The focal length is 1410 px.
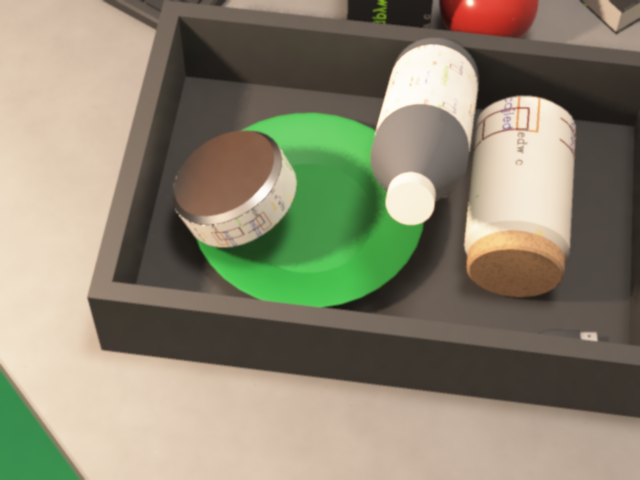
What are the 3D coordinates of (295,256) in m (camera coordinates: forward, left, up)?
(1.021, 0.018, -0.012)

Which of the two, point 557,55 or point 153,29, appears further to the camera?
point 153,29

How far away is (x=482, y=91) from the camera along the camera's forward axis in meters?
1.079

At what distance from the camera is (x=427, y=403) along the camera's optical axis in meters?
0.967

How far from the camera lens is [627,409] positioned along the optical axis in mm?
954

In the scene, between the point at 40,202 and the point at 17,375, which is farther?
the point at 40,202

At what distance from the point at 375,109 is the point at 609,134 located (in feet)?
0.595

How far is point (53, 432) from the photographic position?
3.133ft

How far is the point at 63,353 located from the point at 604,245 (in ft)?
1.306

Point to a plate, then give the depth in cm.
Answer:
(323, 221), 103.7 cm

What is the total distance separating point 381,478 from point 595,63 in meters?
0.344

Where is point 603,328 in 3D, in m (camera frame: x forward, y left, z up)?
(0.995, -0.200, -0.063)

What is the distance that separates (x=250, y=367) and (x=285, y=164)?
0.470 feet

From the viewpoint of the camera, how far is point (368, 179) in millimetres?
1053

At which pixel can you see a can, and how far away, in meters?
(234, 188), 0.971 meters

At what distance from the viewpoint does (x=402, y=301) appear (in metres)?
1.006

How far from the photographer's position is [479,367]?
3.056 ft

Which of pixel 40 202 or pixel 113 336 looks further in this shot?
pixel 40 202

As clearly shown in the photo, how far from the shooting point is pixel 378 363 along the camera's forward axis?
947 millimetres
